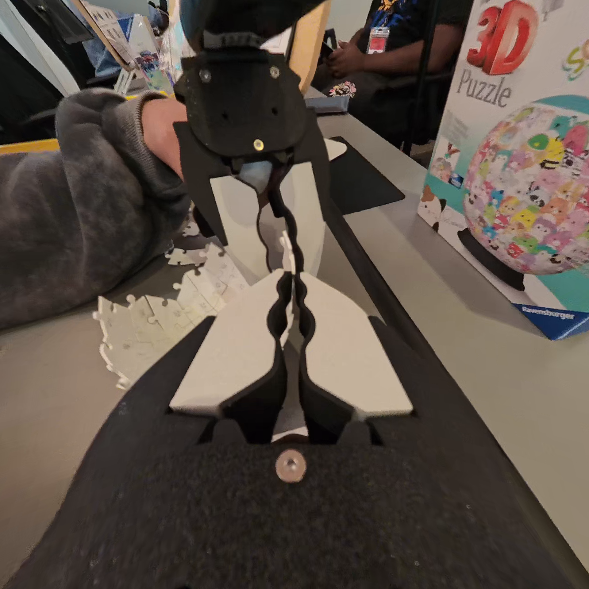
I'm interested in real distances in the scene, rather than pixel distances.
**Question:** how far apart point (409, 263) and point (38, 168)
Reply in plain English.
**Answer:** My estimate is 14.9 inches.

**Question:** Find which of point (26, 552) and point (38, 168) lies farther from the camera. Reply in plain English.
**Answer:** Point (38, 168) is further away.

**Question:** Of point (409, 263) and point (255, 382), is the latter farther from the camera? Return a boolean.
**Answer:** false

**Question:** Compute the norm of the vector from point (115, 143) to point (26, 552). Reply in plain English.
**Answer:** Looks like 11.9 inches.

